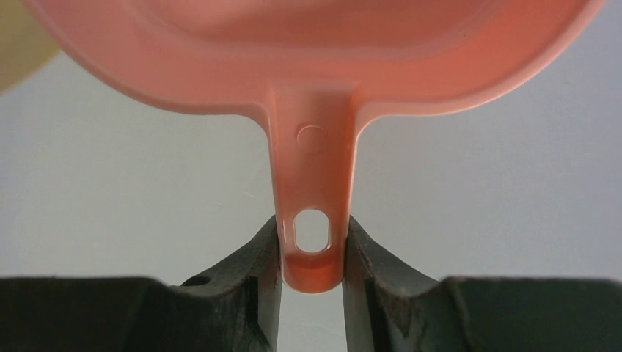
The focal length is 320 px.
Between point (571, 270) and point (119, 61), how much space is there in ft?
0.956

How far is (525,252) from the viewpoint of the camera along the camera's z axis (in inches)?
9.07

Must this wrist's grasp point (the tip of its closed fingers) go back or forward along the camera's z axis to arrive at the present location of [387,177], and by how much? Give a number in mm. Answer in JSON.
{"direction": "forward", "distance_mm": 94}

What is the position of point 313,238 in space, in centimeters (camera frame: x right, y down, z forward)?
(0.0, 4.1, 22.3)

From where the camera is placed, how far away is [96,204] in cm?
30.8

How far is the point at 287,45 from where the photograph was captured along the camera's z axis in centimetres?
8.8

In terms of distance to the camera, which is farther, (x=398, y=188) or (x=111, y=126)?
(x=111, y=126)

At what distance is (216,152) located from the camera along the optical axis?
0.271m

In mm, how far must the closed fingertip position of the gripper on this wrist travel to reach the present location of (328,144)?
62

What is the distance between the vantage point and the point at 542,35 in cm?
8.0

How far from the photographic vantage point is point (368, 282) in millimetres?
70

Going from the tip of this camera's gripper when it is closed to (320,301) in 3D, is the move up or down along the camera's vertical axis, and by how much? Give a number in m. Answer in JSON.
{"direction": "down", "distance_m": 0.085}

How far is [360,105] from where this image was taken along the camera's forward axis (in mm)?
89

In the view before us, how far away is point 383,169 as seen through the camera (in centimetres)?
24.3

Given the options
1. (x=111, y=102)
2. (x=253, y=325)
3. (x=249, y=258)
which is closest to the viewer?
(x=253, y=325)

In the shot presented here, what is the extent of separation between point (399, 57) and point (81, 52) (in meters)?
0.082

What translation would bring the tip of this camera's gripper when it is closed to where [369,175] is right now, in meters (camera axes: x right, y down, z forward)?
(0.044, -0.021, 0.097)

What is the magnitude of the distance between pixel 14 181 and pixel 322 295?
0.337 m

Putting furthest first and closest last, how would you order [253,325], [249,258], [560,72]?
[560,72], [249,258], [253,325]

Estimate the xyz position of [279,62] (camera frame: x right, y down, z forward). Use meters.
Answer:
(-0.010, -0.032, 0.087)

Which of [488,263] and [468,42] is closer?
[468,42]

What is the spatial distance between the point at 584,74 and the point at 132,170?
36.1cm

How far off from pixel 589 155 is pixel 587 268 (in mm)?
80

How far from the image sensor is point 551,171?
21.9 centimetres

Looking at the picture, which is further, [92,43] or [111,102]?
[111,102]

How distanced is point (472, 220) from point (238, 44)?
213mm

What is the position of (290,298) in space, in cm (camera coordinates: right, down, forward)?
(-2.1, 10.4, 27.7)
